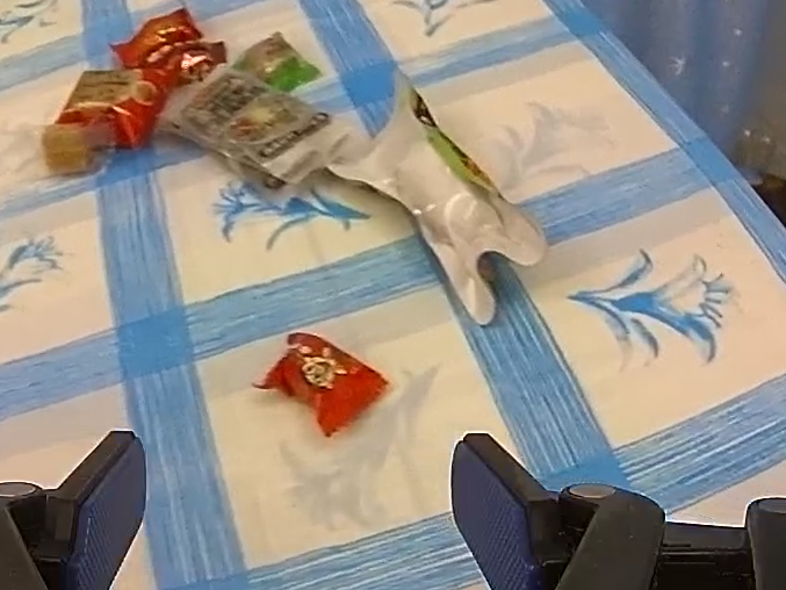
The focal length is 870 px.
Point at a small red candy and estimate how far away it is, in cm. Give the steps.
Position in the image: (316, 375)
Opposite edges: (283, 354), (363, 411)
Apparent size = √((363 - 283)² + (411 - 354)²) = 98 px
Real size ≈ 3.2 cm
Distance = focal length × real size / apparent size = 870 × 3.2 / 98 = 28.4 cm
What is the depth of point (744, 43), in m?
1.029
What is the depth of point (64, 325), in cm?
33.5
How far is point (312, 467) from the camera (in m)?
0.273
